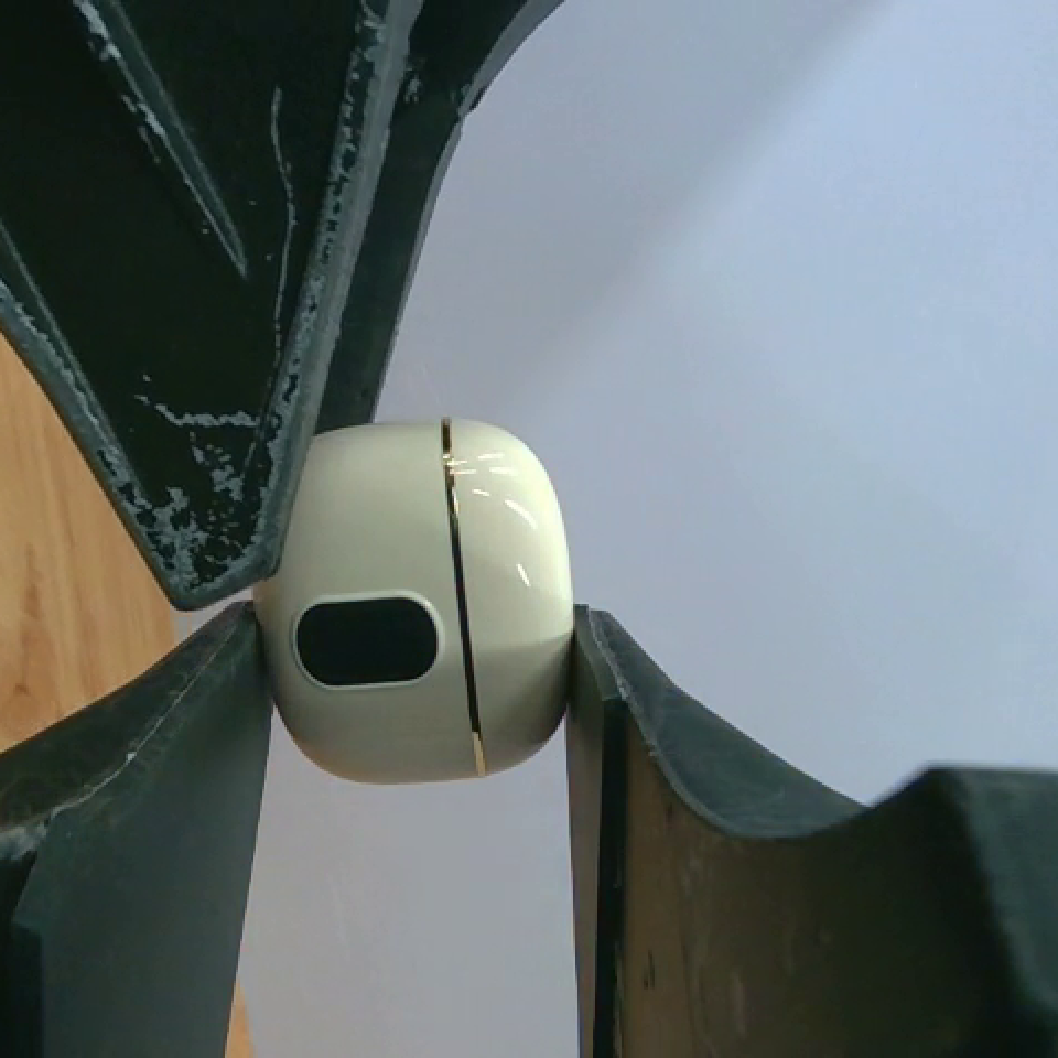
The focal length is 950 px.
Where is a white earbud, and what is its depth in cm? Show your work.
Position in the image: (415, 600)
Edges: (403, 424), (426, 781)
Apparent span = sqrt((426 - 403)^2 + (781 - 424)^2) = 358 px
Real span: about 4.9 cm
Distance = focal length * real span / apparent span = 950 * 4.9 / 358 = 13.0 cm
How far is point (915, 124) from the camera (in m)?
0.565
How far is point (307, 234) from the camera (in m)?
0.096
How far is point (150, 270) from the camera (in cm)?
9.7
